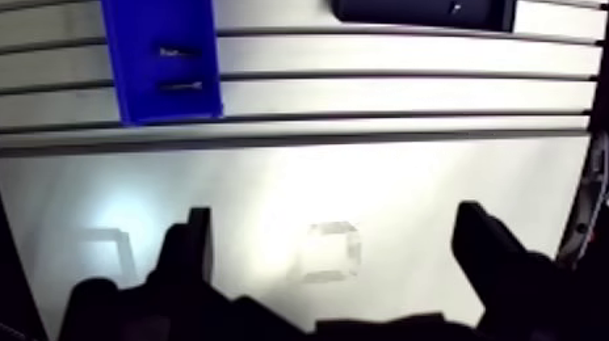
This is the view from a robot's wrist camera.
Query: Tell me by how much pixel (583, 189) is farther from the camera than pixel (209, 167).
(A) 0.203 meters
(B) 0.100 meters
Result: (B) 0.100 meters
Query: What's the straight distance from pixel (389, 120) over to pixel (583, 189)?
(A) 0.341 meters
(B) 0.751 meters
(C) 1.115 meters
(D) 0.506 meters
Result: (A) 0.341 meters
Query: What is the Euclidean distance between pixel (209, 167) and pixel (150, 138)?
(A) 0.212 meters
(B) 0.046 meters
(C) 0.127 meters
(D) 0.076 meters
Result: (D) 0.076 meters
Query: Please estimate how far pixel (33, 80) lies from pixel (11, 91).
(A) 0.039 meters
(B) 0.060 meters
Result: (A) 0.039 meters
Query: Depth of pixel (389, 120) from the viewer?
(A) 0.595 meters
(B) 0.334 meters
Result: (A) 0.595 meters
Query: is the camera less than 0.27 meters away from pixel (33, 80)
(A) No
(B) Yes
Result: (A) No
